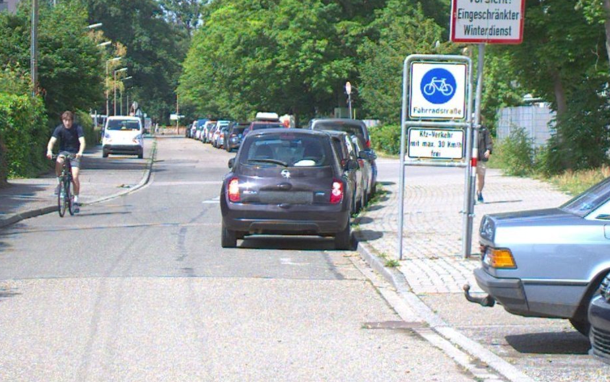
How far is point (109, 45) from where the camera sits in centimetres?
7391

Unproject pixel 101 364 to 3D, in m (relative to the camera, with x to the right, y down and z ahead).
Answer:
(-1.34, 1.14, 14.88)

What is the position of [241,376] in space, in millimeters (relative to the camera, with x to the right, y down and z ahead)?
(-395, 1159, 14254)

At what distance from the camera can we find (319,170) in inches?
1117

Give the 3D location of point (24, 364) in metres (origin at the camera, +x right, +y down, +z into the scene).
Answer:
(-1.83, 1.12, 14.71)

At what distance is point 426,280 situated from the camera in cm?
2180

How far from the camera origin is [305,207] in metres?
28.2

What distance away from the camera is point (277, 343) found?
1662 centimetres

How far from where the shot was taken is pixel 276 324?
18137mm

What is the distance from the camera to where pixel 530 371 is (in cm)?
1484

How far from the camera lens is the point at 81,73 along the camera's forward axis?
72442mm

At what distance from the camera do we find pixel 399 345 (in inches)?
657
